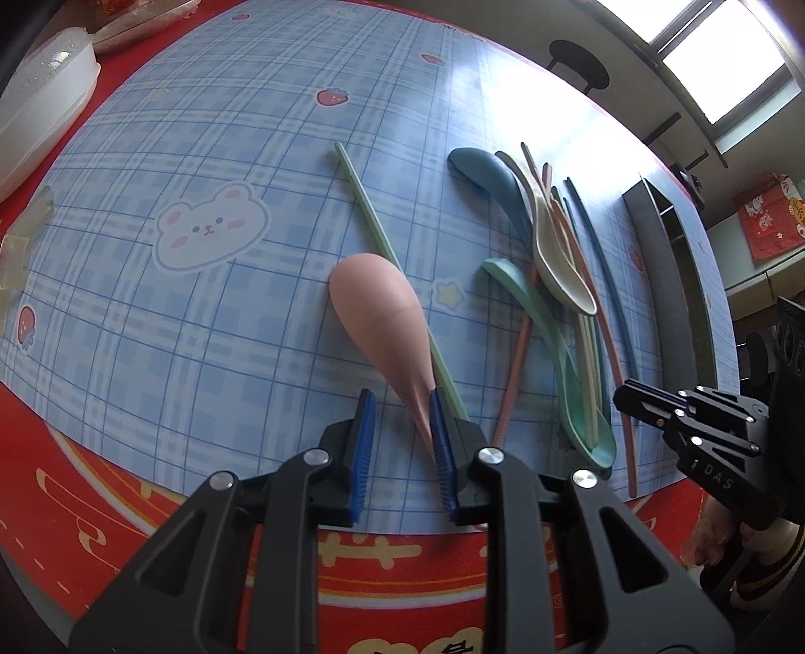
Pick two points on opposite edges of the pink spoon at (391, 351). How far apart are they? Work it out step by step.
True size ≈ 2.7 cm
Opposite edges: (372, 364), (427, 329)
Size in the image = √((427 - 372)² + (364 - 329)²) = 65 px
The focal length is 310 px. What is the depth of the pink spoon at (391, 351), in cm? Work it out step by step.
Distance from the camera = focal length · true size / size in the image = 310 · 2.7 / 65 = 12.9 cm
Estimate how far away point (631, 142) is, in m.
0.410
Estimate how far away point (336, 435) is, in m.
0.086
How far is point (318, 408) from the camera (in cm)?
13.1
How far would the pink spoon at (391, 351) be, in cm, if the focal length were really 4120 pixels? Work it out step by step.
Distance from the camera = focal length · true size / size in the image = 4120 · 2.7 / 65 = 171.1 cm
